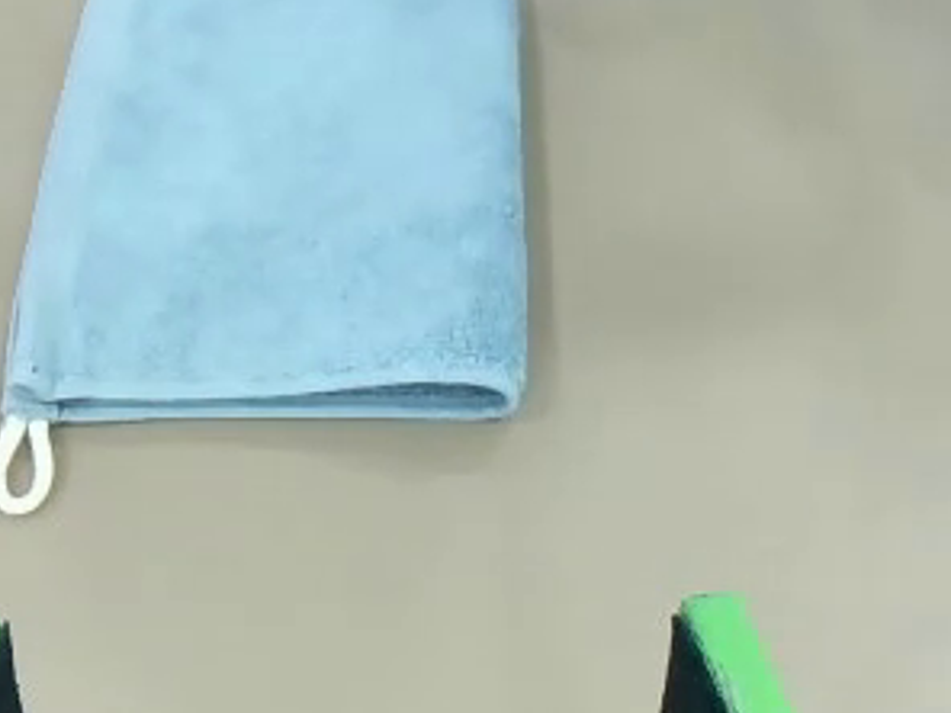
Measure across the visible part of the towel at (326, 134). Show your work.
Real size ~ 17.6 cm
Edges: (51, 144), (519, 127)
Size in pixels = sqrt((519 - 51)**2 + (144 - 127)**2) = 468 px
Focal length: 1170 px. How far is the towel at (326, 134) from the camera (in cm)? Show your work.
Depth = focal length * real size / size in pixels = 1170 * 17.6 / 468 = 44.0 cm
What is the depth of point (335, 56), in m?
0.449
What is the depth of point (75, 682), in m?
0.324
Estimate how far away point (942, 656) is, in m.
0.320
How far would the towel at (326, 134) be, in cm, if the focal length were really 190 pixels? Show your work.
Depth = focal length * real size / size in pixels = 190 * 17.6 / 468 = 7.1 cm
